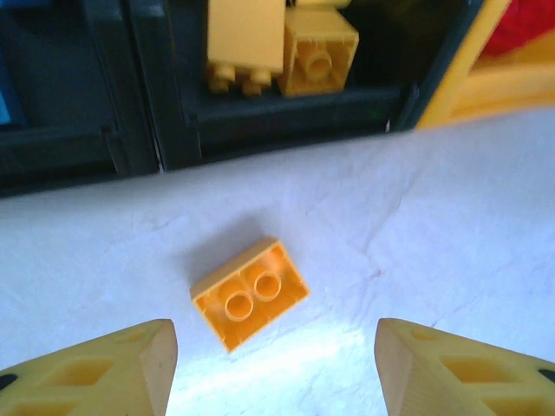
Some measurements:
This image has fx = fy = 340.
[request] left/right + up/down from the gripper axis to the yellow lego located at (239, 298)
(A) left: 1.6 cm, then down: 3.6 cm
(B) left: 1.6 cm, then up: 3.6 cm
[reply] A
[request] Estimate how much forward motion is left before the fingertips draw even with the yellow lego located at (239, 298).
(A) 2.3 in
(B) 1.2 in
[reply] A
